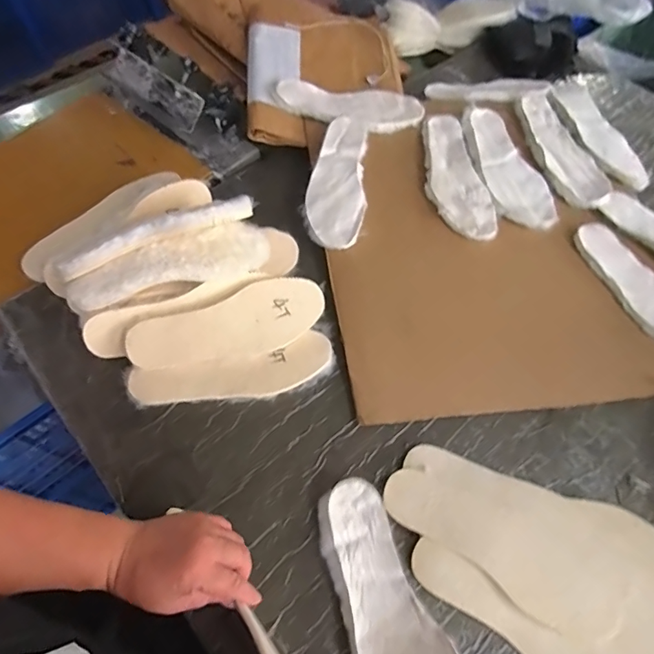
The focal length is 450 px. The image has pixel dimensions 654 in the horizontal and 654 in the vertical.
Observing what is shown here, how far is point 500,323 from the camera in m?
0.622

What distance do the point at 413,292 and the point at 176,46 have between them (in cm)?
75.1

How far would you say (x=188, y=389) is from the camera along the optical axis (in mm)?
577

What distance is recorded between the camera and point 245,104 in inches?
30.74

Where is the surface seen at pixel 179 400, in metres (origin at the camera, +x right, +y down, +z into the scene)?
(-0.188, 0.095, 0.573)

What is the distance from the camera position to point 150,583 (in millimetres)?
375

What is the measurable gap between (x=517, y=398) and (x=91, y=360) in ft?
1.855

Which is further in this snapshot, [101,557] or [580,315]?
[580,315]

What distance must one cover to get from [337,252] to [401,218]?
0.382ft

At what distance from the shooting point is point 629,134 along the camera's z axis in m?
0.849

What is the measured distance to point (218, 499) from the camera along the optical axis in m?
0.527

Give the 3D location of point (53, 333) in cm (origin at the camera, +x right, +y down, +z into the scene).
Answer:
(-37.9, 0.9, 62.1)

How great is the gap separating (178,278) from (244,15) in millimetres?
634

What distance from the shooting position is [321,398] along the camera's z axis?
1.947 ft

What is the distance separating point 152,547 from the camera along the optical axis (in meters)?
0.389

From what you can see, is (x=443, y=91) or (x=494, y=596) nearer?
(x=494, y=596)

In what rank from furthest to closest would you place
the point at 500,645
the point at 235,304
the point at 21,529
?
1. the point at 235,304
2. the point at 500,645
3. the point at 21,529

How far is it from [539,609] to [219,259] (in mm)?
540

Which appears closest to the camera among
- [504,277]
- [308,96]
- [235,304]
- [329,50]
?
[235,304]

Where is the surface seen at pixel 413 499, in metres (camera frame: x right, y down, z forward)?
(0.101, 0.200, 0.520)

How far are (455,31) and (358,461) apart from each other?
3.060 ft

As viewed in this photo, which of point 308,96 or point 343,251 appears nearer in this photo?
point 343,251

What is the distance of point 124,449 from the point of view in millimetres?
547
